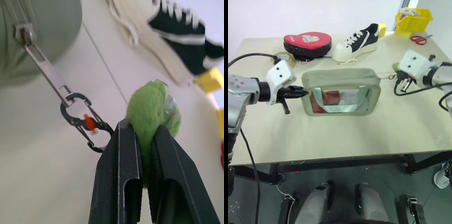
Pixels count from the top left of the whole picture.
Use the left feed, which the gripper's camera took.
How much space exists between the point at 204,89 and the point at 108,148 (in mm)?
576

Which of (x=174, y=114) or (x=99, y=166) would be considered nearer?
(x=99, y=166)

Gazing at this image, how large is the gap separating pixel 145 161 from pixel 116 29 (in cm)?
34.5

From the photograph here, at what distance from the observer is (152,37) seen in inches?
14.29

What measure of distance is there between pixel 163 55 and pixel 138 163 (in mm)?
374

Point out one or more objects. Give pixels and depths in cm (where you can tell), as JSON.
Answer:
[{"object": "dark clip", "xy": [84, 125]}, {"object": "green plush keychain", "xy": [150, 112], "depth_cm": 7.7}]

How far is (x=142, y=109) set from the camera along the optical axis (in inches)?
3.07

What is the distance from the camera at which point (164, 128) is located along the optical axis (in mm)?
76

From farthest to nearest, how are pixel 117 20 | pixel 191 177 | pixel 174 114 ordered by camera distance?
pixel 117 20 > pixel 174 114 > pixel 191 177

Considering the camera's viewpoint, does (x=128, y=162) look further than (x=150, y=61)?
No

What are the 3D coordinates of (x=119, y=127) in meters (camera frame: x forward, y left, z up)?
(0.076, -0.003, -0.006)

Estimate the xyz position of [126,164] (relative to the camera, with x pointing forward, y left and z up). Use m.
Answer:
(0.062, -0.005, -0.018)

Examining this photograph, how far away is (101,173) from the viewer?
0.063 m

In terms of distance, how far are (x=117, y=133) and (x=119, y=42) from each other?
0.326 m

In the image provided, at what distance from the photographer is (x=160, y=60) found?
1.332ft

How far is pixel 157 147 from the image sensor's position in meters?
0.068

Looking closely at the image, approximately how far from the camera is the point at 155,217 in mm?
69

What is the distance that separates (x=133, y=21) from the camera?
0.352m
